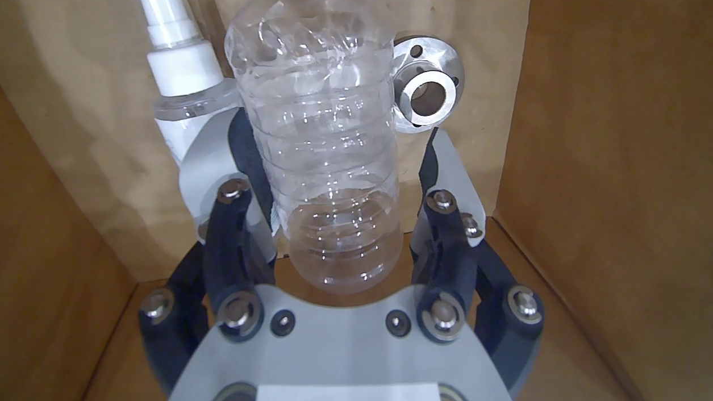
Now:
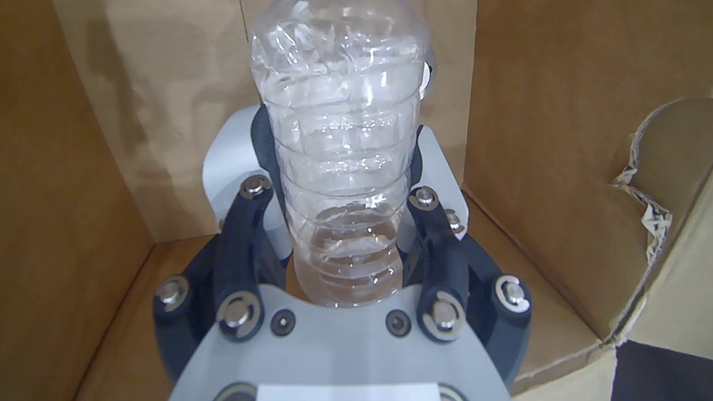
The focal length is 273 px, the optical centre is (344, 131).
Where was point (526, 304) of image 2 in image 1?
on the gripper
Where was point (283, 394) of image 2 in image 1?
on the gripper
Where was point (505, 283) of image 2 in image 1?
on the gripper
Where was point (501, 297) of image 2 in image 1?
on the gripper
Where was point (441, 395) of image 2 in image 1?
on the gripper
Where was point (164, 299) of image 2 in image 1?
on the gripper
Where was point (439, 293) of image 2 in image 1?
on the gripper
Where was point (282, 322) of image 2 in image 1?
on the gripper
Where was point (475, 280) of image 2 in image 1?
on the gripper
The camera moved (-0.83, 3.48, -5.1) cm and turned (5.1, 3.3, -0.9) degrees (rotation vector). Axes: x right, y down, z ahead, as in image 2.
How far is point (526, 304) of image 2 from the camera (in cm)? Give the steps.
In image 1: it moves with the camera, so can't triangulate
Estimated depth ~ 7.1 cm
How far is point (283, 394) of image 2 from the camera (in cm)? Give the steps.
In image 1: it moves with the camera, so can't triangulate
Estimated depth ~ 4.8 cm
